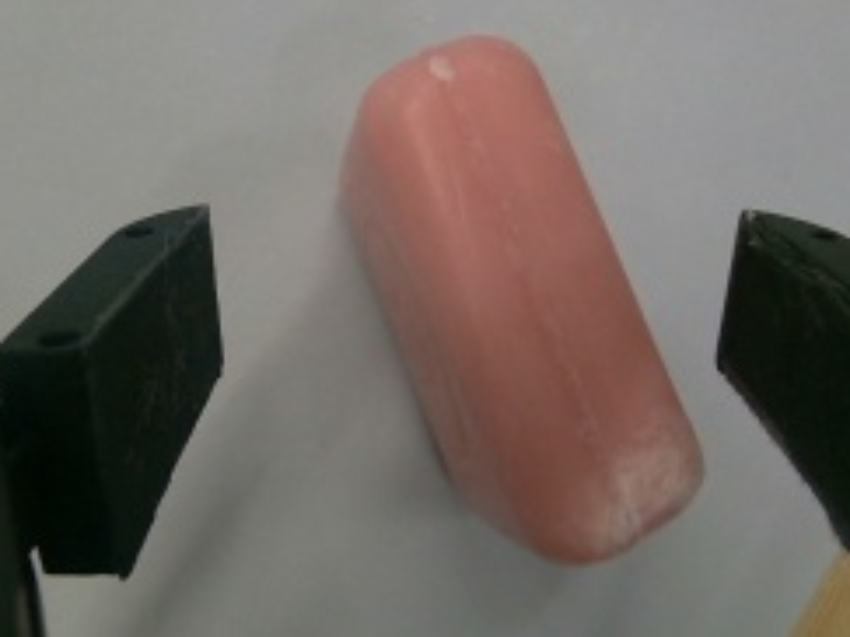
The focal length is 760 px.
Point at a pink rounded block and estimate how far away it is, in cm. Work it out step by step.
Location: (550, 400)
Opposite edges: (405, 64), (612, 550)
Span in the image = sqrt((612 - 405)^2 + (550 - 64)^2) = 528 px
Real span ≈ 7.5 cm
Distance from the camera = focal length * real span / span in the image = 760 * 7.5 / 528 = 10.8 cm
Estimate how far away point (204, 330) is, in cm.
10.0
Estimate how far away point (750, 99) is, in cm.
18.2
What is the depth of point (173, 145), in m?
0.155
